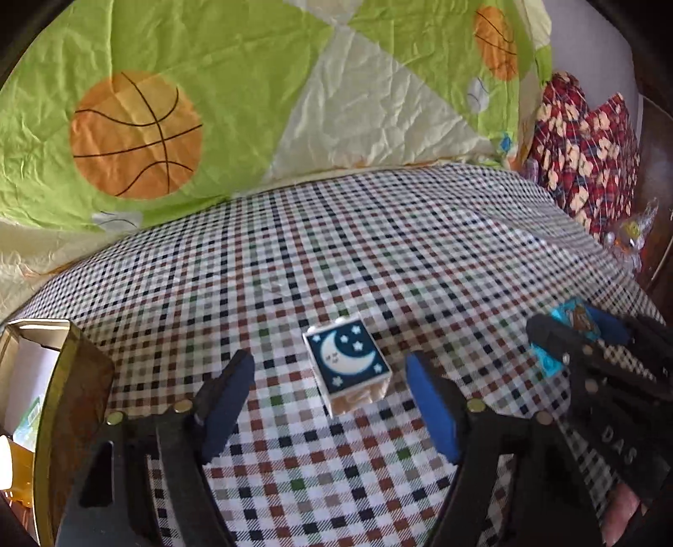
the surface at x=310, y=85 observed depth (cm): 21.4
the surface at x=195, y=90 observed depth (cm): 17.0
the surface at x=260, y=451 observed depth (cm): 10.9
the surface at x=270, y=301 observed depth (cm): 18.1
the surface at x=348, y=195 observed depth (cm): 28.8
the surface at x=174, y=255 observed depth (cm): 22.7
